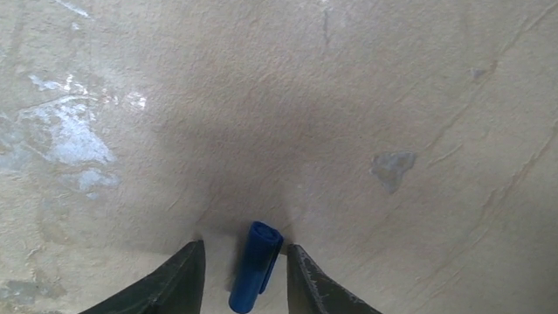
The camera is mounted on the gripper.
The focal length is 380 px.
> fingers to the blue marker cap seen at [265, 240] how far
0.011 m
